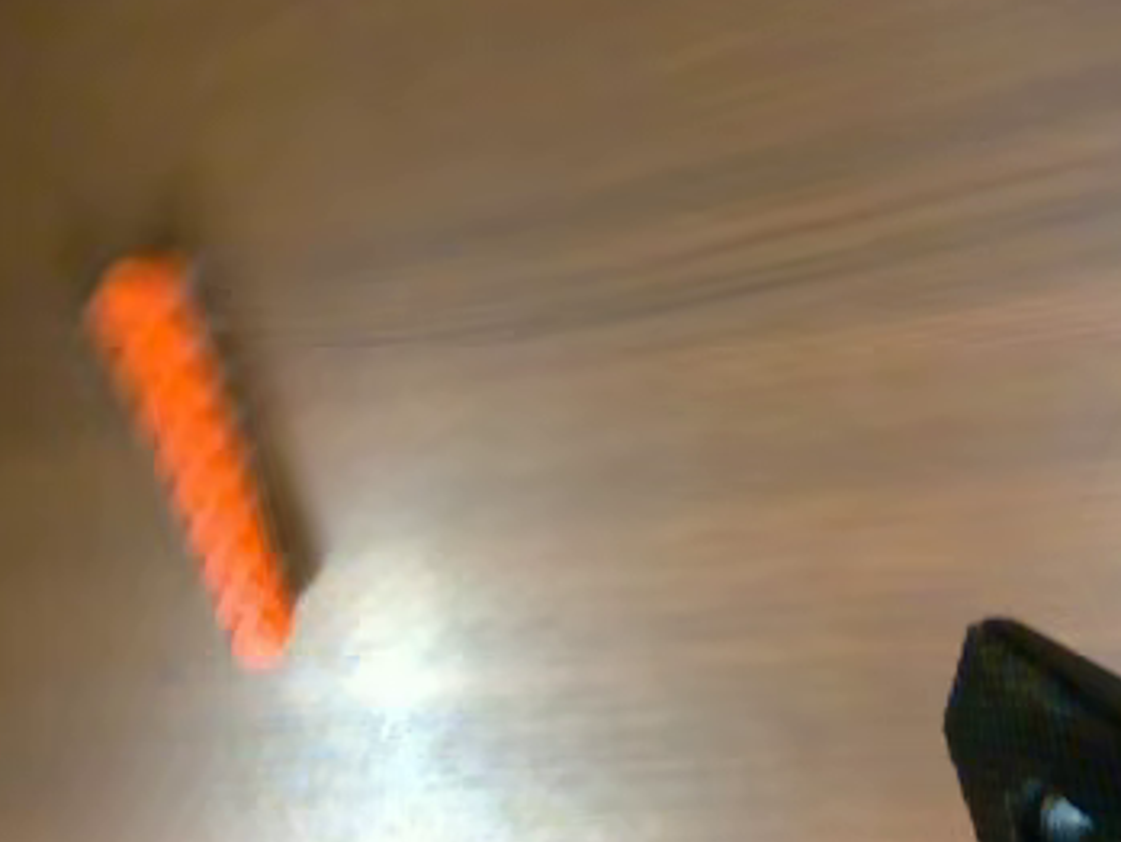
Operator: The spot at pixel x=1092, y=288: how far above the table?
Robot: Relative to the table, the height of the spot at pixel x=1092, y=288 is 0.000 m.
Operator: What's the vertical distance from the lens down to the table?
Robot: The lens's height over the table is 0.239 m.
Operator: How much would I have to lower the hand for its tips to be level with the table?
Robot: The tool tip's height over the table is 0.165 m.
